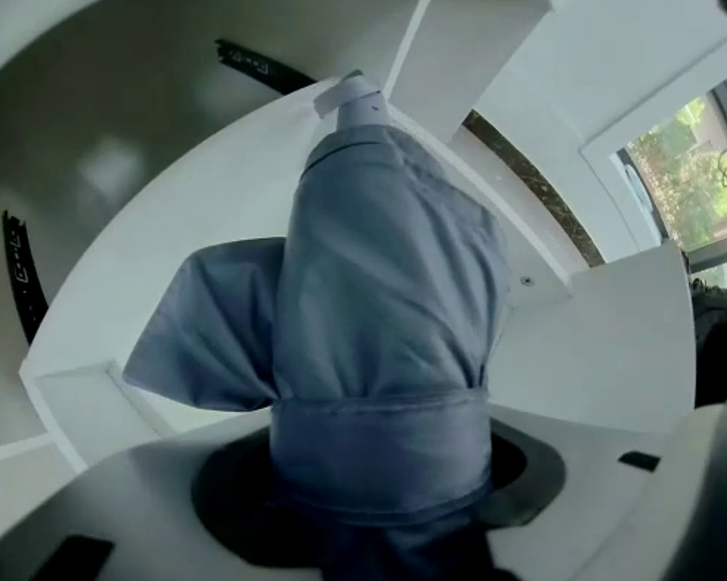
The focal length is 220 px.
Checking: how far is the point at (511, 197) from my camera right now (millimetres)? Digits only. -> 771
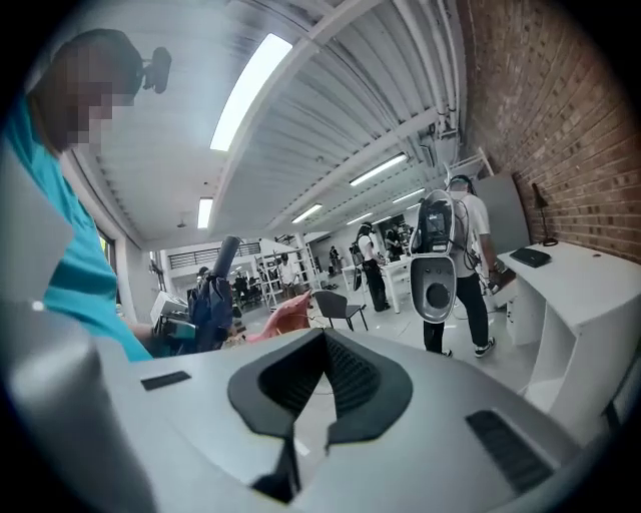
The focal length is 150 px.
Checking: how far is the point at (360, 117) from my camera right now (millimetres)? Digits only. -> 1634
